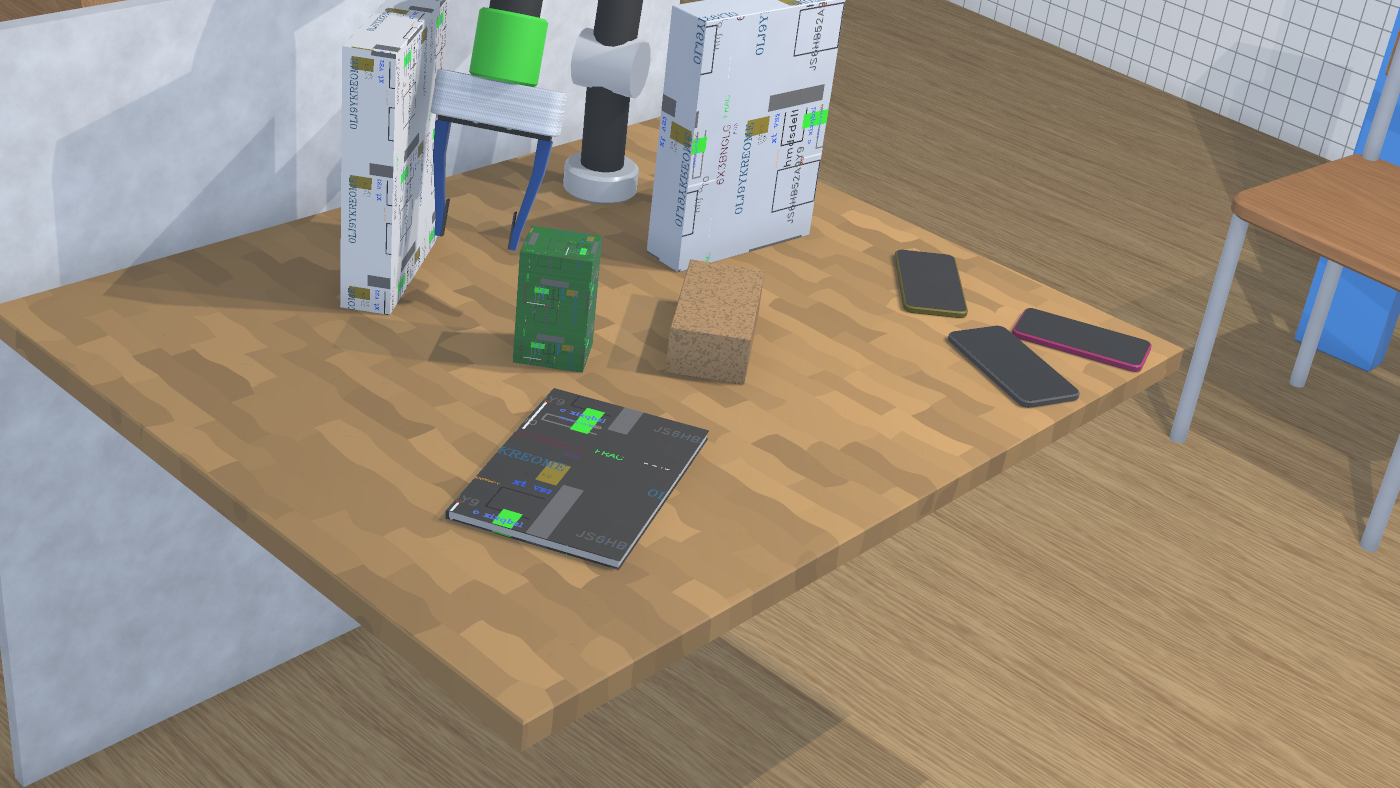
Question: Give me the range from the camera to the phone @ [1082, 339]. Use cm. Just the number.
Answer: 194

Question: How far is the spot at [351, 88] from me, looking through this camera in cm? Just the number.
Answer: 172

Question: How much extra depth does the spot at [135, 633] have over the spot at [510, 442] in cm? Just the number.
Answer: 48

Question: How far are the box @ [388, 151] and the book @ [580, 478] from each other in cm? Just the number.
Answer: 40

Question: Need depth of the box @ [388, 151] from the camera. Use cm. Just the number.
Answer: 175

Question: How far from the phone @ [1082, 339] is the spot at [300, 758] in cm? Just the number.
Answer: 107

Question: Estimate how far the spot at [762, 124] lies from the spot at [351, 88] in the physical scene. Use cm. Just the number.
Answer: 48

